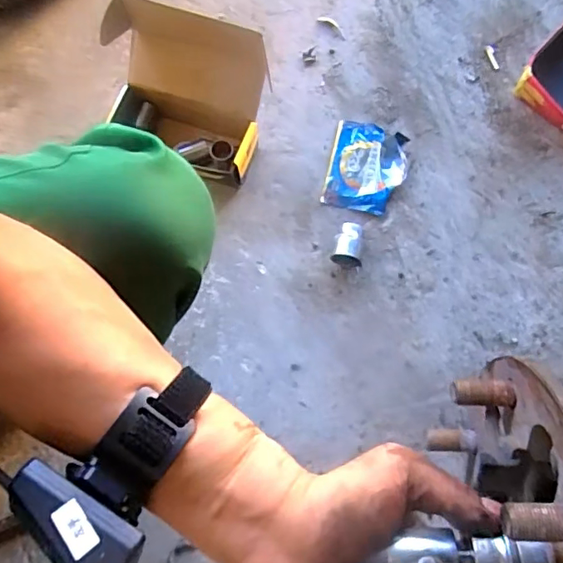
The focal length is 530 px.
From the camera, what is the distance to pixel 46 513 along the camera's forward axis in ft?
0.88

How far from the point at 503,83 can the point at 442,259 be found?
0.900 ft

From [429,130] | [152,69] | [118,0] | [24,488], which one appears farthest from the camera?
[429,130]

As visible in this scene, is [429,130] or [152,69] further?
[429,130]

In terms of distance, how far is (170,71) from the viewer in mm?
623

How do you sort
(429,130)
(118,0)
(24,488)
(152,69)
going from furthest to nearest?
(429,130), (152,69), (118,0), (24,488)

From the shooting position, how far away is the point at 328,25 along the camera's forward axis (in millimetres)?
730

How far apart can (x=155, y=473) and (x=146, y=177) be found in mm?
167

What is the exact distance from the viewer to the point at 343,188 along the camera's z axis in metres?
0.67

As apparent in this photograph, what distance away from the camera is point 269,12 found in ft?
2.35

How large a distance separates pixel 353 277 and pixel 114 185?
1.287 feet

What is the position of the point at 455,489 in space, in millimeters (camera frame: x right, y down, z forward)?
(90, 105, 286)

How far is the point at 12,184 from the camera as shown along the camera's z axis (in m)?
0.33

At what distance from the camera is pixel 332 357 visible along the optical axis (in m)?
0.65

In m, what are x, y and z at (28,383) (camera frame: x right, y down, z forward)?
(-0.124, 0.049, 0.273)

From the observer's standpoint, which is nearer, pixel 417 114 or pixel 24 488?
pixel 24 488

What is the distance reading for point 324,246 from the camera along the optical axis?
26.19 inches

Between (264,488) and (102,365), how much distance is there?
0.10 metres

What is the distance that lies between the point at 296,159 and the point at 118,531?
51.4 cm

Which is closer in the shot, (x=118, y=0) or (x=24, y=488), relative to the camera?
(x=24, y=488)

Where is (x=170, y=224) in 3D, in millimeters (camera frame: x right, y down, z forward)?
(-68, -36, 329)

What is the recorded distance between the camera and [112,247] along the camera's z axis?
325mm

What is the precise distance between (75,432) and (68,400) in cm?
1.7
